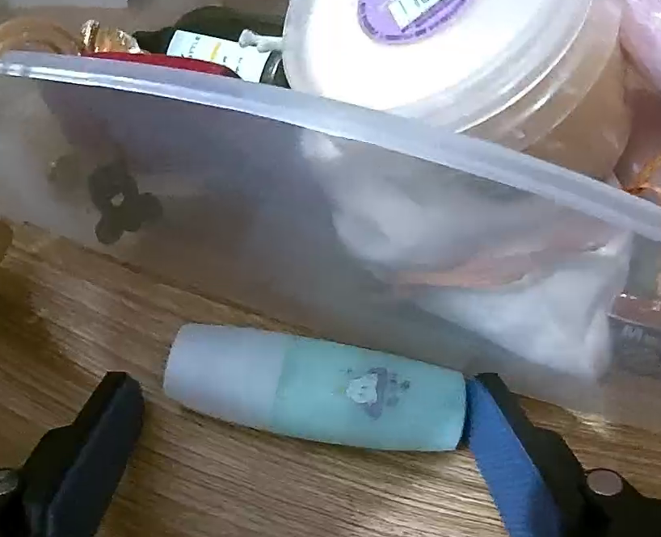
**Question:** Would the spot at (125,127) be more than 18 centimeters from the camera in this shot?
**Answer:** nope

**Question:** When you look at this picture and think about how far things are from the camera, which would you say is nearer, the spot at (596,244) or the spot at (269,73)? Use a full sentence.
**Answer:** Looking at the spot at (596,244) and the spot at (269,73), the camera sits closer to the spot at (596,244).

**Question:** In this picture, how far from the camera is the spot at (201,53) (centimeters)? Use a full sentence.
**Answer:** The distance between the lens and the spot at (201,53) is 13.1 centimeters.

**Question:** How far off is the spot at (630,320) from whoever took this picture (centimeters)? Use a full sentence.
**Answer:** The distance from the camera to the spot at (630,320) is 8.0 centimeters.

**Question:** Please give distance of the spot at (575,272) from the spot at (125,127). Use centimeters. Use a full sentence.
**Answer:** In the real scene, the spot at (575,272) and the spot at (125,127) are separated by 8.3 centimeters, point to point.

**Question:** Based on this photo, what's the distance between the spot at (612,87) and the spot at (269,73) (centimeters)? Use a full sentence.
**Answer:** distance from the spot at (612,87) to the spot at (269,73) is roughly 8.4 centimeters

